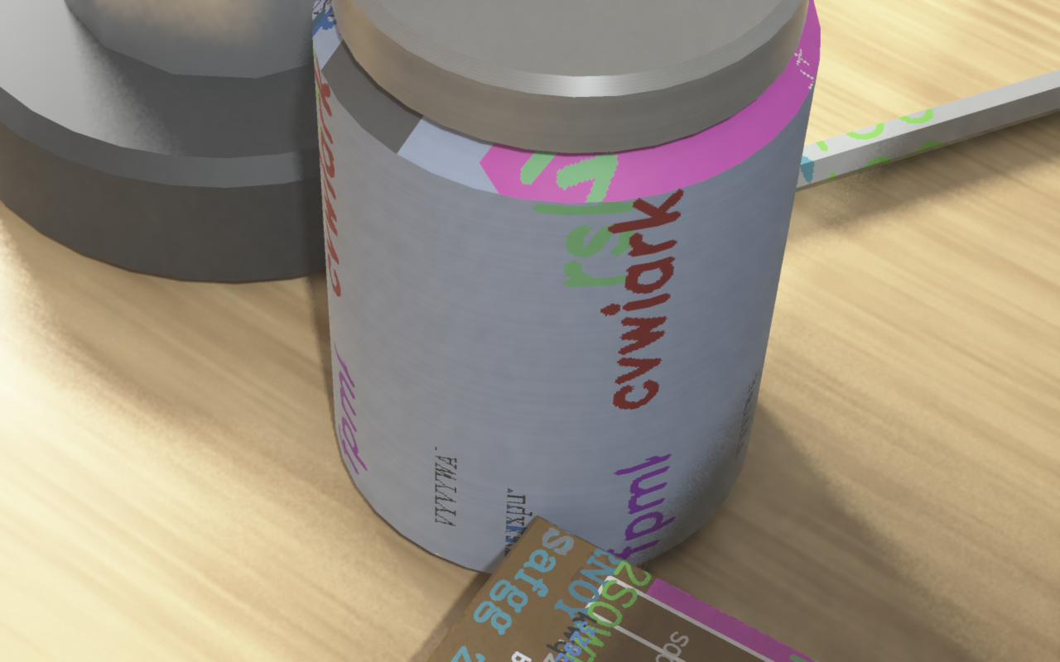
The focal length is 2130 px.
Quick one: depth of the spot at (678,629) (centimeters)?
Around 35.0 cm.
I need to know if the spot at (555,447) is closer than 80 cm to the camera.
Yes.
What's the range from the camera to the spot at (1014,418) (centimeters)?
41.8 cm or so.
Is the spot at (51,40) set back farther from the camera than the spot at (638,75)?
Yes.
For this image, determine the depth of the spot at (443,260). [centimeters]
The depth is 32.5 cm.
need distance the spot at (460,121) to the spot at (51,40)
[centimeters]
15.3 cm or so.
